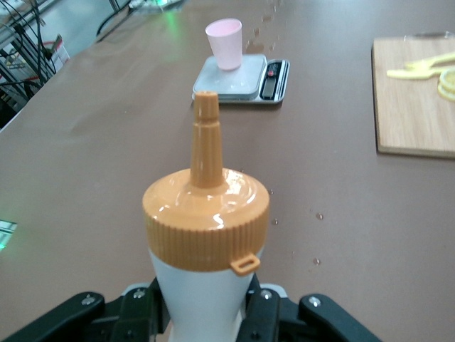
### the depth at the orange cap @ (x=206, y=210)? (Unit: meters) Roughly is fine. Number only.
0.09

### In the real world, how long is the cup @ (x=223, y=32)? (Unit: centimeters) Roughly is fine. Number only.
10

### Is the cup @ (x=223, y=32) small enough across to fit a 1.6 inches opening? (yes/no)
No

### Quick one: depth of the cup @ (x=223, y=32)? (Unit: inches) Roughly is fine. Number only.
23

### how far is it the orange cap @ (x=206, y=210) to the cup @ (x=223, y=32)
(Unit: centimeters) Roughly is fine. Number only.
59

